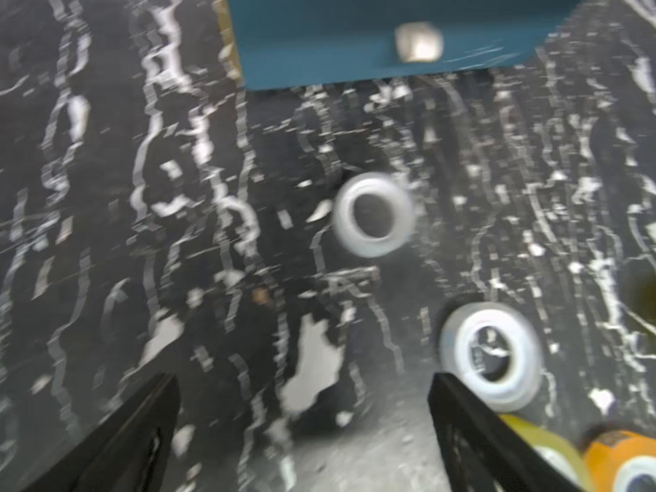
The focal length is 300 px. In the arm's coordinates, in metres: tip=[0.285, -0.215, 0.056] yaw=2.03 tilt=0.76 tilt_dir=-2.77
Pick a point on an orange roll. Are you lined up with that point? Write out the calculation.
Orange roll: at (624, 456)
Going straight down, the gripper lands at: (298, 365)
Error right in the picture ~ 0.150 m
Error up in the picture ~ -0.037 m
Picture right, in the arm's axes = (cos(yaw), sin(yaw)) = (cos(2.03), sin(2.03)) = (-0.443, 0.896)
Picture up, in the arm's axes = (-sin(yaw), cos(yaw)) = (-0.896, -0.443)
Move = error right * picture right + error up * picture up = 0.150 * (-0.443, 0.896) + (-0.037) * (-0.896, -0.443) = (-0.033, 0.151) m
New position = tip + move = (0.285, -0.215) + (-0.033, 0.151) = (0.252, -0.064) m
Distance to move = sqrt((-0.033)**2 + 0.151**2) = 0.155 m
Lined up (within 0.02 m)? 0.155 >= 0.02, so no
